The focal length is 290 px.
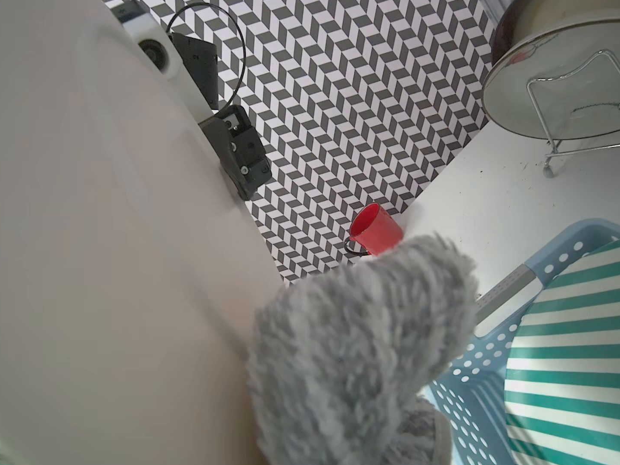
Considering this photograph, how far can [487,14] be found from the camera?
23.99 inches

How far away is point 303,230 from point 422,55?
1.472ft

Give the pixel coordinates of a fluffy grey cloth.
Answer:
(361, 340)

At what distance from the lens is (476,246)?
17.42 inches

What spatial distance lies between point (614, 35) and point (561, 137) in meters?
0.163

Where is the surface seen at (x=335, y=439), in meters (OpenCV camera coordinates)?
(0.005, 0.039, 0.057)

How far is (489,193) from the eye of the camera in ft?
1.579

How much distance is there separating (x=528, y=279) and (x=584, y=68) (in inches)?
8.00

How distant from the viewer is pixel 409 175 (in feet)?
2.423

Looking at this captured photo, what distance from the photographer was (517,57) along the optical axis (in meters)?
0.325

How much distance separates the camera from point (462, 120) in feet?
2.279

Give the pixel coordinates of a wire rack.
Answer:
[593,70]

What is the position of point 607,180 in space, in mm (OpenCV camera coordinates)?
(334, -54, 339)

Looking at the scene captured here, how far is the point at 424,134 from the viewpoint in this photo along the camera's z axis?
69.8cm

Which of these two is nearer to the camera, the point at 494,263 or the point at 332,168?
the point at 494,263

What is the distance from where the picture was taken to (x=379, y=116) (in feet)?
2.192

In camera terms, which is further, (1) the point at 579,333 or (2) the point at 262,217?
(2) the point at 262,217

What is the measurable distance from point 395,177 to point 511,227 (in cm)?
35.5
